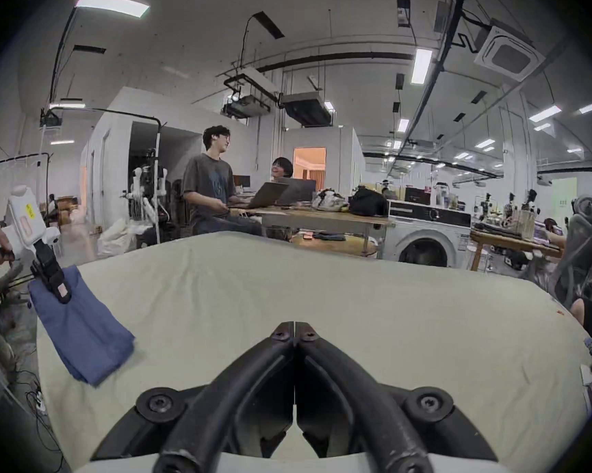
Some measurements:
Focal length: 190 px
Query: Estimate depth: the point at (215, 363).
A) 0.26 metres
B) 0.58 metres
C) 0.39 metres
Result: A
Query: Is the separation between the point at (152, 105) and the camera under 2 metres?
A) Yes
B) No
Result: B
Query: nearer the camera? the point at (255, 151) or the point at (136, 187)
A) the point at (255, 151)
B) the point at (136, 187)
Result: B
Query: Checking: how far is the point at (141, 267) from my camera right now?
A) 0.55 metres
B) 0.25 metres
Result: A
